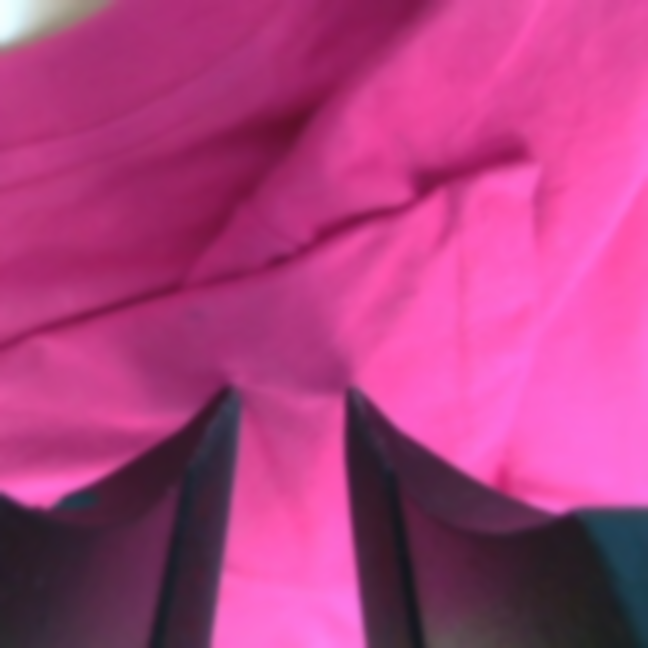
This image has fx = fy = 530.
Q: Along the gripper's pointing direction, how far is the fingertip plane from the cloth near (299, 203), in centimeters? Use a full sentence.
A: The along-axis distance from the fingertips to the cloth near (299, 203) works out to 2.1 cm.
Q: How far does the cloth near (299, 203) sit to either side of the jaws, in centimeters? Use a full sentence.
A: The side-to-side move that centers the gripper on the cloth near (299, 203) is 0.2 cm to the right.
